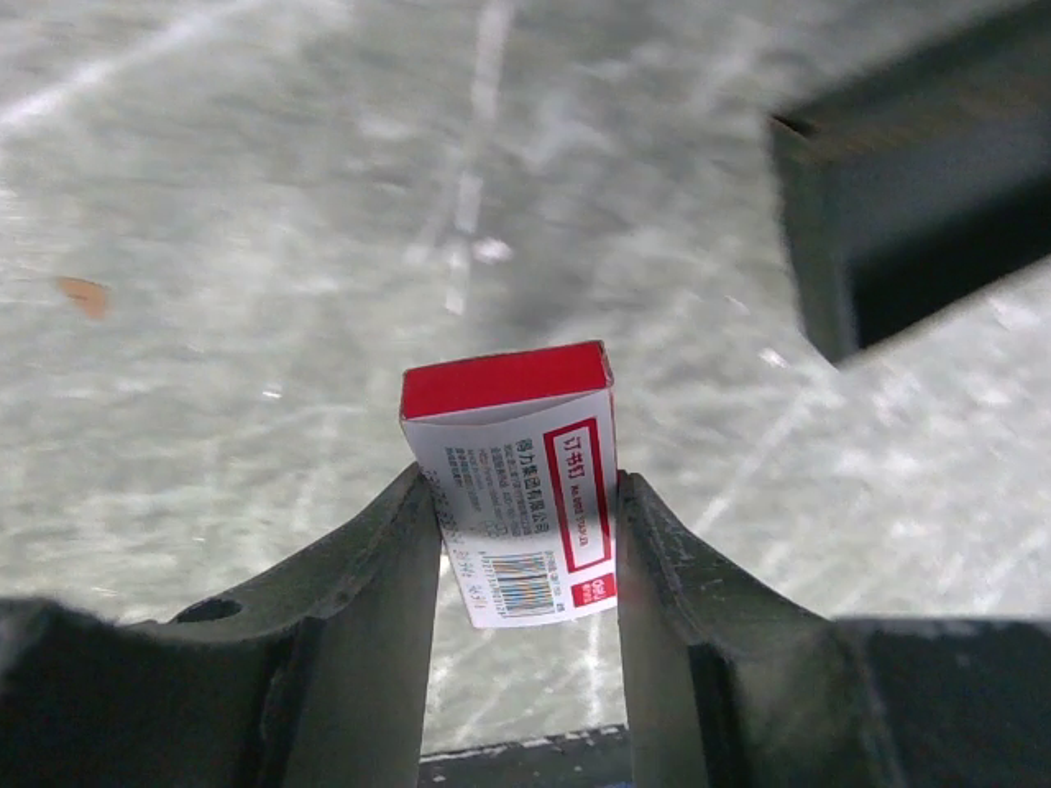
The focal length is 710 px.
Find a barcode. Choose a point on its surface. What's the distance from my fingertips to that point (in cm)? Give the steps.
Where the fingertips would meet: at (534, 481), depth ≈ 14.9 cm
Barcode: at (519, 570), depth ≈ 14.8 cm
Forward = object depth - fingertip depth = 14.8 - 14.9 = -0.1 cm
Right of the fingertips ≈ -0.3 cm
Down from the fingertips ≈ 1.9 cm
Distance = sqrt(forward^2 + right^2 + down^2) = sqrt((-0.1)^2 + (-0.3)^2 + 1.9^2) = 1.9 cm
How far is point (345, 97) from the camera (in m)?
0.168
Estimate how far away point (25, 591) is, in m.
0.219
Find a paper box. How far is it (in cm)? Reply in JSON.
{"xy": [504, 414], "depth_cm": 12.0}
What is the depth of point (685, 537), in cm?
10.4
